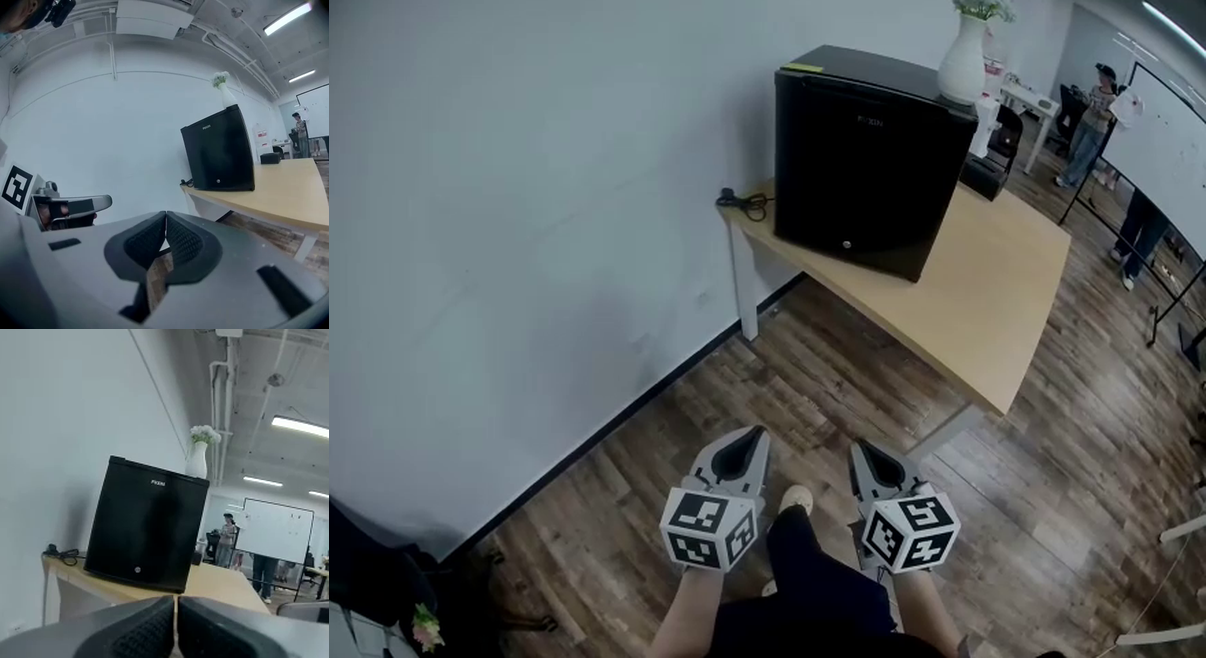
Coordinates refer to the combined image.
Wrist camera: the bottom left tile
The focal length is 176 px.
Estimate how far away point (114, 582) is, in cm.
67.3
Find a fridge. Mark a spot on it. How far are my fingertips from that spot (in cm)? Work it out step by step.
Where the fingertips would meet: pixel (187, 591), depth ≈ 11.0 cm
Fridge: pixel (147, 540), depth ≈ 67.3 cm
Forward = object depth − fingertip depth = 67.3 − 11.0 = 56.3 cm
Right of the fingertips ≈ -11.6 cm
Down from the fingertips ≈ 6.6 cm
Straight-line distance = √(forward² + right² + down²) = √(56.3² + (-11.6)² + 6.6²) = 57.9 cm
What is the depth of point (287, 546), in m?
2.642
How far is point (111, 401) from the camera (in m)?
0.927
